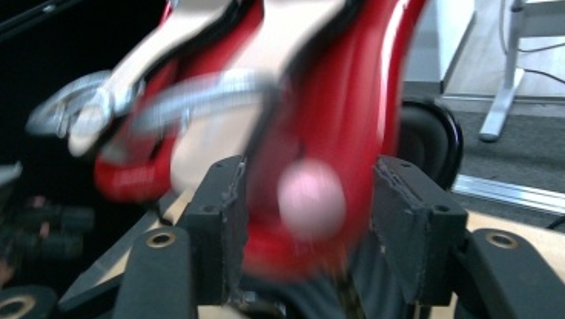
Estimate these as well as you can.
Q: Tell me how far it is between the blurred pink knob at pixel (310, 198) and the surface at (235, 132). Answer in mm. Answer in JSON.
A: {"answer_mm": 65}
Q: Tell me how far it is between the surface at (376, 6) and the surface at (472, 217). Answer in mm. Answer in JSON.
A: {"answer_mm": 387}
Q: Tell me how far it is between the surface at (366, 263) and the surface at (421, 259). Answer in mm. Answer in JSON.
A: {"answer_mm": 319}
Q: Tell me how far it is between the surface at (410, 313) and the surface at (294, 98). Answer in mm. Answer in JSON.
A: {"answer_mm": 255}
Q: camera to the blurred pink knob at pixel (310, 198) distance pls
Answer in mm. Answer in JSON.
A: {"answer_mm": 157}
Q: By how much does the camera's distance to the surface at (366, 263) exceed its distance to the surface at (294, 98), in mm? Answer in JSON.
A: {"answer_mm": 164}
